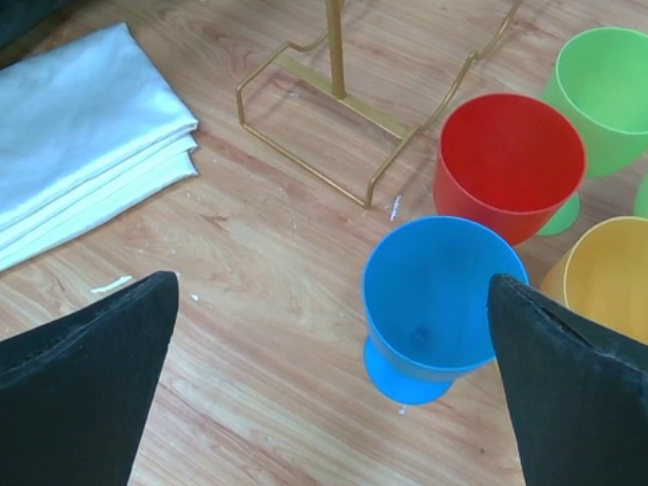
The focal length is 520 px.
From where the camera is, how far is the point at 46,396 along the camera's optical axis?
9.0 centimetres

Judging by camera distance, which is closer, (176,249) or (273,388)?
(273,388)

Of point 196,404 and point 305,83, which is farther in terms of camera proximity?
point 305,83

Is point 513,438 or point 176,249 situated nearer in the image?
point 513,438

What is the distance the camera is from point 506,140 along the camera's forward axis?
329 mm

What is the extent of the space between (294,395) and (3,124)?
36.5cm

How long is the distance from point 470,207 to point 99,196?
329 mm

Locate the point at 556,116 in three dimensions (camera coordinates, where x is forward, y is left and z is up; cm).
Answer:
(29.7, -13.7, 7.5)

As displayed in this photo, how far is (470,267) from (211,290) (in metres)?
0.227

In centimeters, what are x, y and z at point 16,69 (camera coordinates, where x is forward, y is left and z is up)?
(51.0, 29.7, 16.9)

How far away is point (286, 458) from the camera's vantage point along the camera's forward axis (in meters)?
0.389

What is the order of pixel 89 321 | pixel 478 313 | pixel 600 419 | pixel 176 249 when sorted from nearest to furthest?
pixel 600 419 < pixel 89 321 < pixel 478 313 < pixel 176 249

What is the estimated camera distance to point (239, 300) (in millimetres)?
435

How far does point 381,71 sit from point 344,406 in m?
0.321

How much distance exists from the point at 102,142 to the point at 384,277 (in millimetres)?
311

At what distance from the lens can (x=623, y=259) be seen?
0.298 metres

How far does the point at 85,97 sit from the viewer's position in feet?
1.651

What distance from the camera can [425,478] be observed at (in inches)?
14.95

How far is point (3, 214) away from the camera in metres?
0.446

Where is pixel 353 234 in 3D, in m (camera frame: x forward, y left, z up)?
(0.453, -0.026, 0.008)

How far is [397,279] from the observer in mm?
313

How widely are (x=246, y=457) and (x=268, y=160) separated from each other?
0.250 m

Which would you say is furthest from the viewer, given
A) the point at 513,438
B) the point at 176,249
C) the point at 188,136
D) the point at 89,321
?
the point at 188,136
